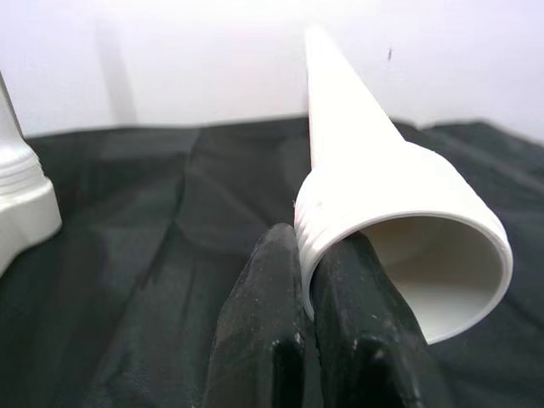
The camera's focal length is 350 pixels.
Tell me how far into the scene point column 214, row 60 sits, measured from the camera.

17.4 inches, roughly.

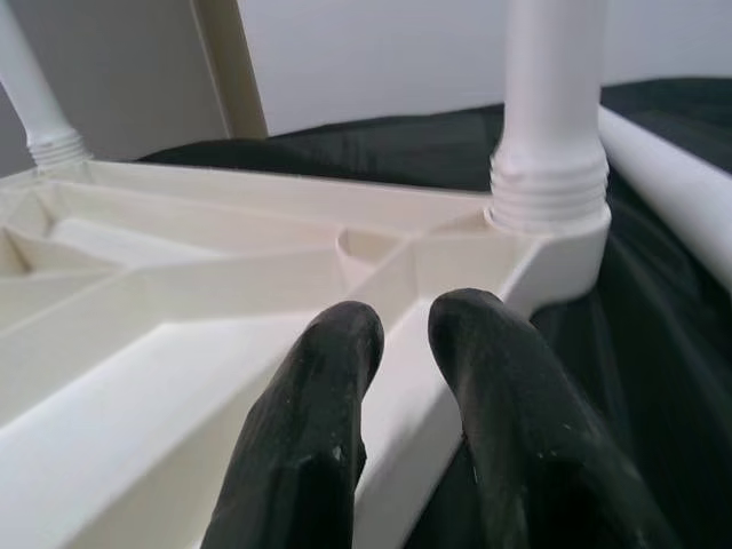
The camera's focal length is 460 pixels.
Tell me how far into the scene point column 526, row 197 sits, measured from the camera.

7.2 inches, roughly.

